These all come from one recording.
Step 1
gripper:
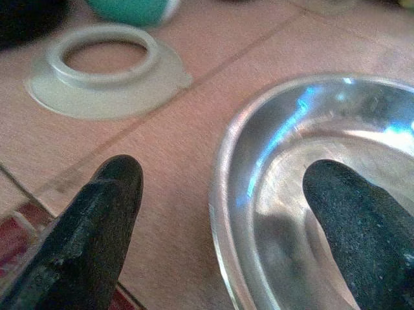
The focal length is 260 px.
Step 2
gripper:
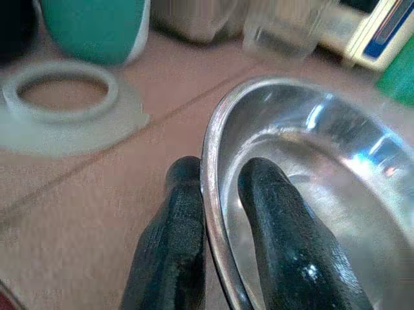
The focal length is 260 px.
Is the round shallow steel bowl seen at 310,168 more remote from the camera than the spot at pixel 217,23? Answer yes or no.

no

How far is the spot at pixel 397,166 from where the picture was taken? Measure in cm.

15.8 cm

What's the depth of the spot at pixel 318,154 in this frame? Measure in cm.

17.4 cm

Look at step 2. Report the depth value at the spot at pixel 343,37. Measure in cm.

30.2 cm

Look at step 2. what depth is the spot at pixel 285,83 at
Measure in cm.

13.9 cm

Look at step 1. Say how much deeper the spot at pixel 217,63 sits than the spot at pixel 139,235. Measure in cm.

7.9 cm

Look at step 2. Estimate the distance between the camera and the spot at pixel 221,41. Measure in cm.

27.7 cm

